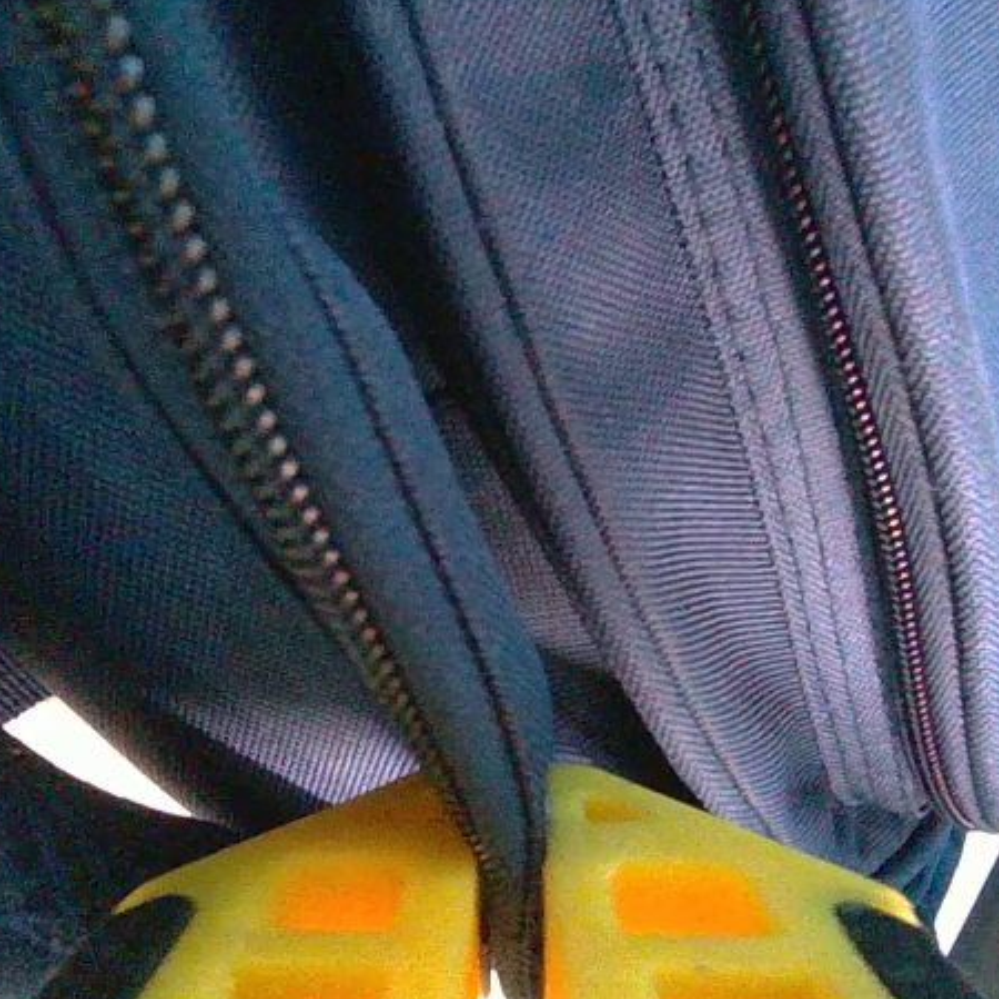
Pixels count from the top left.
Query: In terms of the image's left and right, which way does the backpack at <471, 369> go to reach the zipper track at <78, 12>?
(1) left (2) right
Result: (1) left
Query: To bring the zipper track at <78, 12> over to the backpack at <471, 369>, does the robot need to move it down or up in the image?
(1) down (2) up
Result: (1) down
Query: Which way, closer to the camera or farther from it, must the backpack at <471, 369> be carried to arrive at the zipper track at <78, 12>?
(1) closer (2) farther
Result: (1) closer
